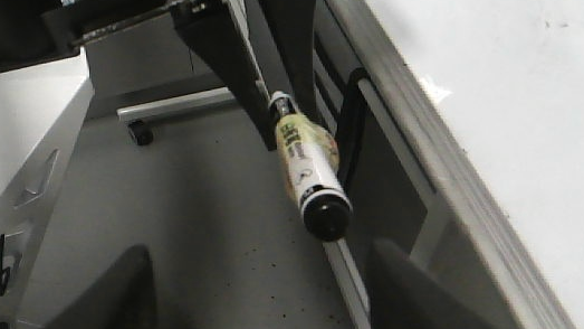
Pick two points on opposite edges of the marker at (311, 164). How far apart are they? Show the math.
Physical size ~ 2.0 cm
Edge pixels: (284, 172), (339, 157)
Size in the image = sqrt((339 - 284)**2 + (172 - 157)**2) = 57 px
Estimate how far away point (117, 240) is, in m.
1.264
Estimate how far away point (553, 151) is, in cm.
24.5
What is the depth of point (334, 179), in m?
0.167
